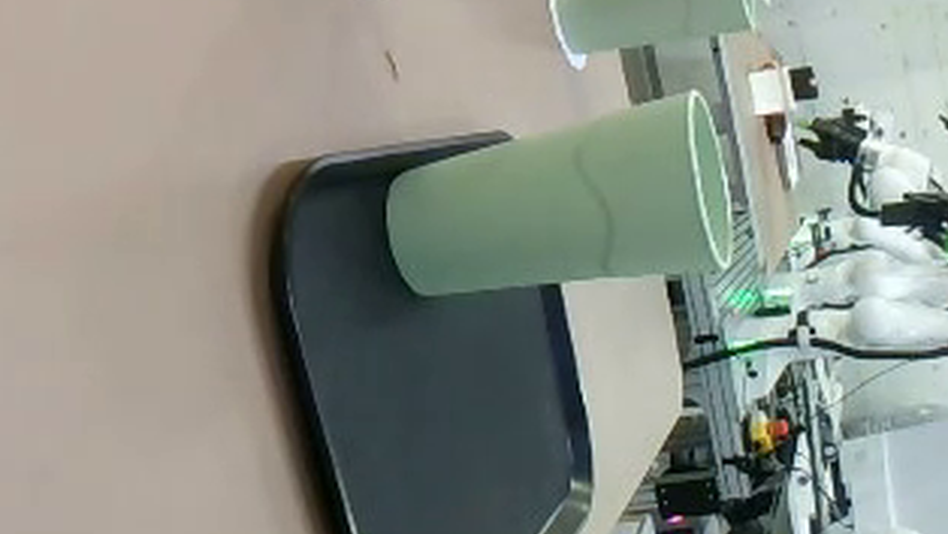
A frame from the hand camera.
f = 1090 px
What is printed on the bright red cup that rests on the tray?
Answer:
The cup is pale green, not red.
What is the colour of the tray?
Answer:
The tray is dark grey, close to black.
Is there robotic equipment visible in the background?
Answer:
Yes, there is.
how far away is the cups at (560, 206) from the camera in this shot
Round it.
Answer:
It's about 49 centimetres away.
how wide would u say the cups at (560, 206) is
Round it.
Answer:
Roughly 7 centimetres.
